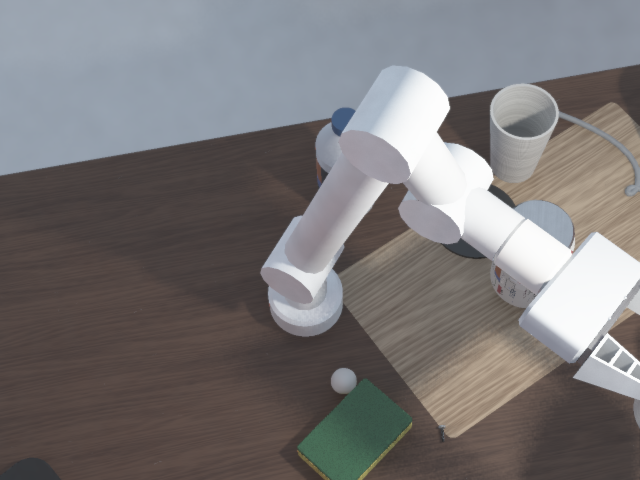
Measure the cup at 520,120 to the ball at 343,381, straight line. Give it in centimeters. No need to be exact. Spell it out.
thirty-eight centimetres
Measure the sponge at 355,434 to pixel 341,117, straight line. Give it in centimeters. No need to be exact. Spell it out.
thirty-three centimetres
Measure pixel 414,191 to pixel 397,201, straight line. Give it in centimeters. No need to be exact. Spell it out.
thirty-eight centimetres
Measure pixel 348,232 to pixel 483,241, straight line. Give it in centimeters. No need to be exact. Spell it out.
thirteen centimetres
